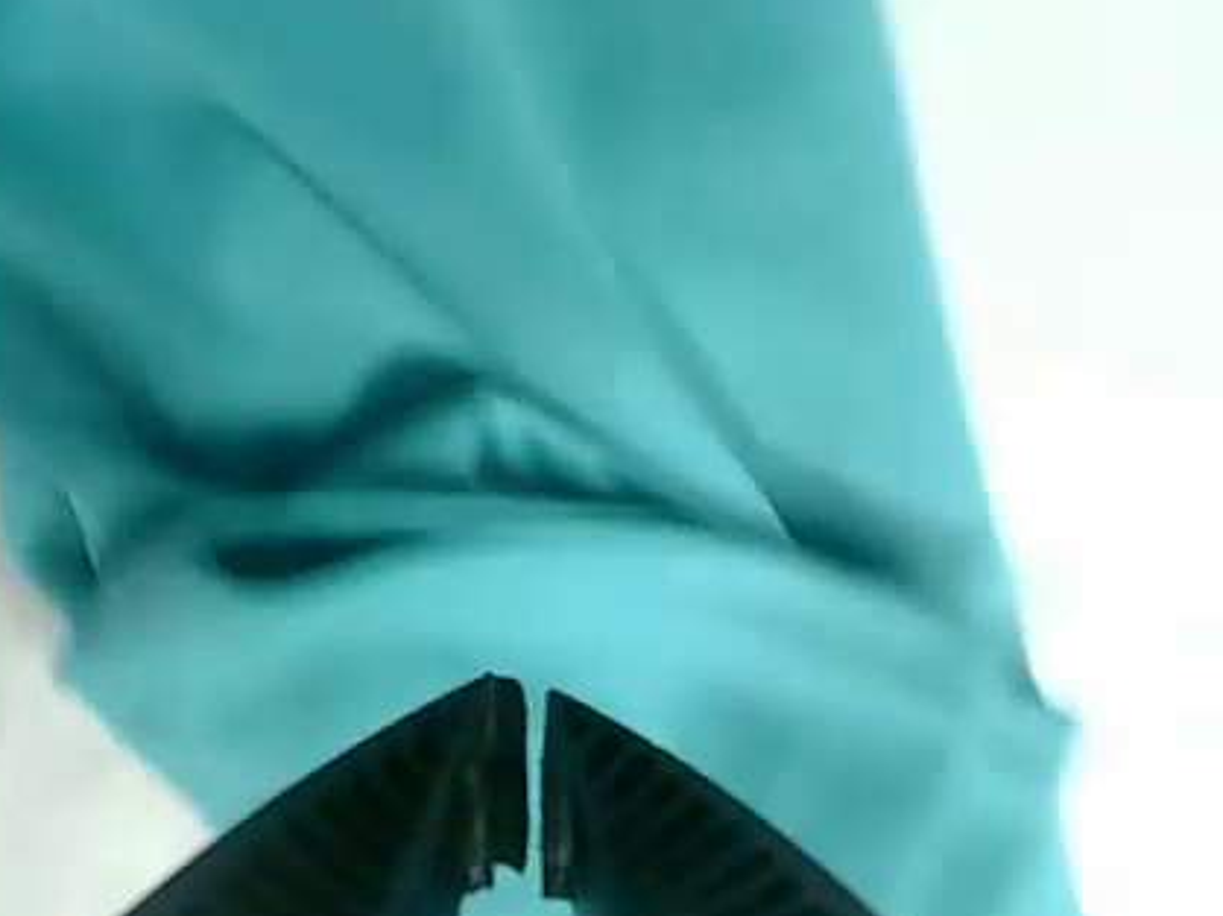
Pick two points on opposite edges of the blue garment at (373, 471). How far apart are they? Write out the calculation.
Physical span: about 13.8 cm
Opposite edges: (20, 557), (944, 333)
Span in pixels = sqrt((944 - 20)^2 + (557 - 333)^2) = 951 px
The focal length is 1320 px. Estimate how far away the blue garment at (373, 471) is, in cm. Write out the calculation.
Depth = focal length * physical span / span in pixels = 1320 * 13.8 / 951 = 19.2 cm
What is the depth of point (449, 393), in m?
0.184
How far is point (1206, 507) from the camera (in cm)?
21.6
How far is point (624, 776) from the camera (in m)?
0.121
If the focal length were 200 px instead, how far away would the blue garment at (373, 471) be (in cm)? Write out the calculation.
Depth = focal length * physical span / span in pixels = 200 * 13.8 / 951 = 2.9 cm
